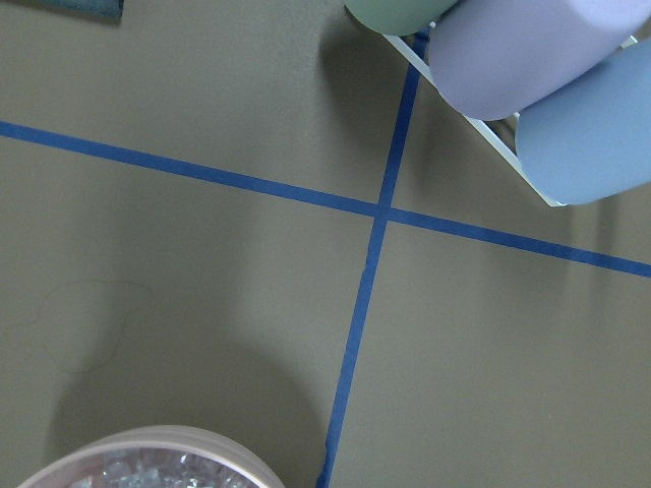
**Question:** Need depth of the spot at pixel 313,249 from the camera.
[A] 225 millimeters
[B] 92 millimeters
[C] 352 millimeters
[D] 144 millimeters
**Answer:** C

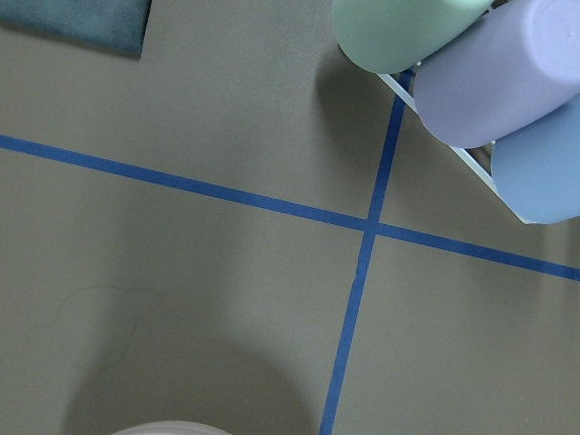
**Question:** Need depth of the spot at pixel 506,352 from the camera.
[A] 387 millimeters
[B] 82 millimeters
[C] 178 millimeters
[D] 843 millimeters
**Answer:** A

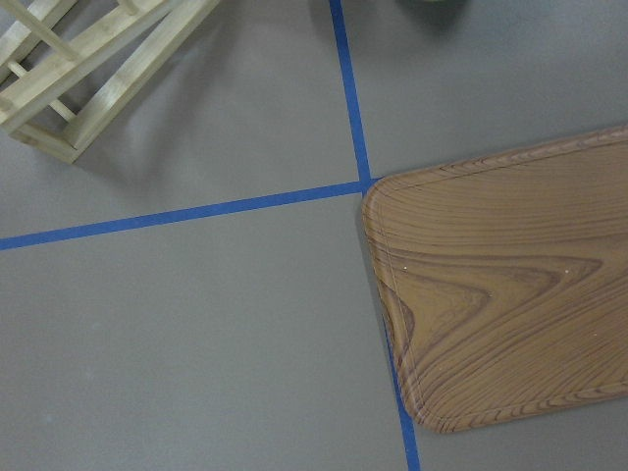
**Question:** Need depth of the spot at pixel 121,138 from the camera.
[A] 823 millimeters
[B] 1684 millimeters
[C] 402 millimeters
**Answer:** C

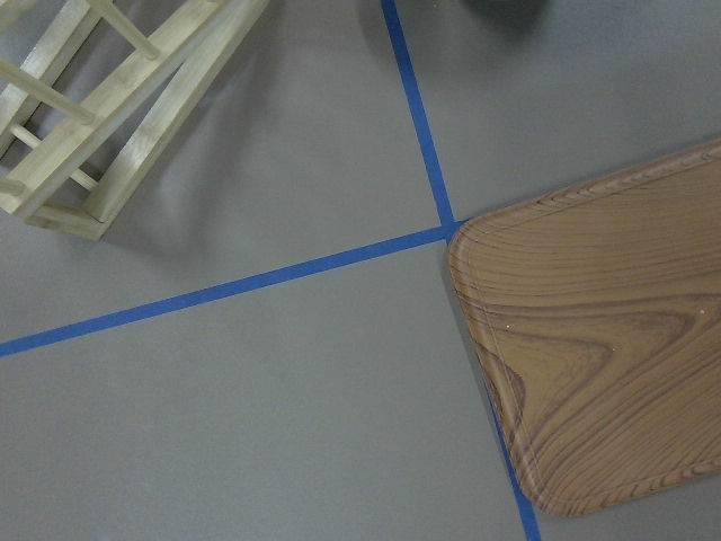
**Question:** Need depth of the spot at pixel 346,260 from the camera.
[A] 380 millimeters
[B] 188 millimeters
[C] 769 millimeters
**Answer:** A

